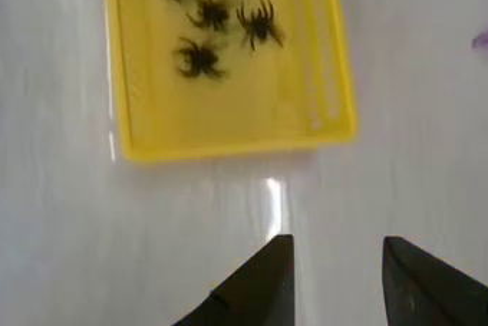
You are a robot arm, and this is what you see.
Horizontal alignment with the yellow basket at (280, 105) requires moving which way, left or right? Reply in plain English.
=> The yellow basket at (280, 105) lies to the gripper's left.
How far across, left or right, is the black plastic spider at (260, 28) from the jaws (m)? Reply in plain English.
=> The lateral offset of the black plastic spider at (260, 28) from the gripper fingertips is 0.034 metres to the left.
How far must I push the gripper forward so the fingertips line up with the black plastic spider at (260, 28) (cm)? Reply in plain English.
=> Counting only the direction the gripper points, the black plastic spider at (260, 28) is ahead of the jaw tips by 20.0 centimetres.
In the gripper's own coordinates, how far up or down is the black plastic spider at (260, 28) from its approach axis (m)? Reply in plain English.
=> The TCP, moving up or down in the gripper's own frame to center on the black plastic spider at (260, 28), needs to go 0.044 metres up.
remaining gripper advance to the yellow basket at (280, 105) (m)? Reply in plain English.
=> Along the tool axis, the yellow basket at (280, 105) sits beyond the tool tip by 0.181 metres.
